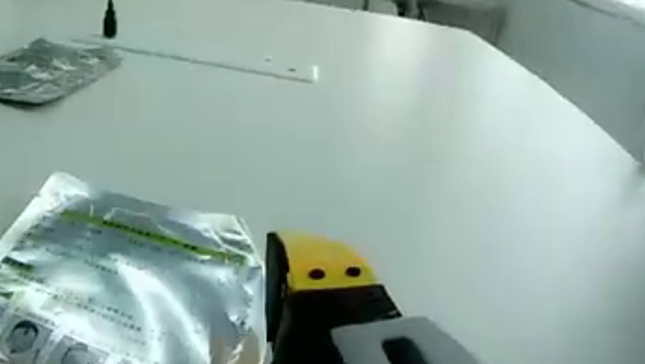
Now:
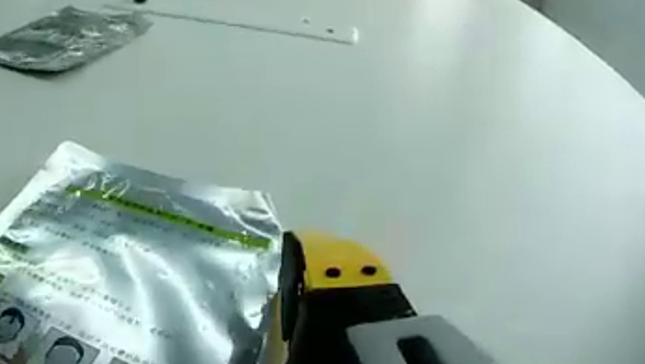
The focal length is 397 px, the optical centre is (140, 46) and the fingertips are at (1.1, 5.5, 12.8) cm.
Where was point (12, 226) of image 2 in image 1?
[14, 248]
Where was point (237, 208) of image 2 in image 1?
[216, 230]
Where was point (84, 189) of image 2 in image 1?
[78, 214]
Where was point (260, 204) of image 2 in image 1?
[235, 227]
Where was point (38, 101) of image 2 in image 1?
[19, 132]
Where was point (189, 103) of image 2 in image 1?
[163, 137]
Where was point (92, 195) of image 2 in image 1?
[85, 219]
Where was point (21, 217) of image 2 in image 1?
[22, 239]
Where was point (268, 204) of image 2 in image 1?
[242, 227]
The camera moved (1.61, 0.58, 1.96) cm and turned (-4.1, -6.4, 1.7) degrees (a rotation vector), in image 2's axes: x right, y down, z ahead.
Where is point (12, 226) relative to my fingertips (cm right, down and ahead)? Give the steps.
Same point in image 1: (14, 248)
Lens distortion: noticeable, but triangulation still works here
With the camera's turn undone = (14, 248) rotated by (4.1, 6.4, -1.7) degrees = (70, 211)
Shift in x = 70 - 12 = 58 px
Pixels from centre = 70 - 140 = -70 px
Depth = (focal length * move right - pixels from centre * move ahead) / shift = (397 * 1.61 - (-70) * 1.96) / 58 = (639.17 - (-137.2)) / 58 = 776.37 / 58 = 13.4 cm
Right of the camera: about -4.9 cm
Down from the camera: about 6.8 cm
From the fingertips = (right, down, depth) - fingertips = (-4.9, 6.8, 13.4) - (1.1, 5.5, 12.8) = (-6.0, 1.3, 0.6) cm
Would closing now pinch that exact spot? no
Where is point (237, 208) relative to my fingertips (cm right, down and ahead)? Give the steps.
Same point in image 1: (216, 230)
Lens distortion: noticeable, but triangulation still works here
With the camera's turn undone = (216, 230) rotated by (4.1, 6.4, -1.7) degrees = (265, 198)
Shift in x = 265 - 237 = 28 px
Pixels from centre = 265 - 140 = 125 px
Depth = (focal length * move right - pixels from centre * move ahead) / shift = (397 * 1.61 - 125 * 1.96) / 28 = (639.17 - 245) / 28 = 394.17 / 28 = 14.1 cm
Right of the camera: about 3.8 cm
Down from the camera: about 6.2 cm
From the fingertips = (right, down, depth) - fingertips = (3.8, 6.2, 14.1) - (1.1, 5.5, 12.8) = (2.7, 0.7, 1.3) cm
Would closing now pinch that exact spot? maybe
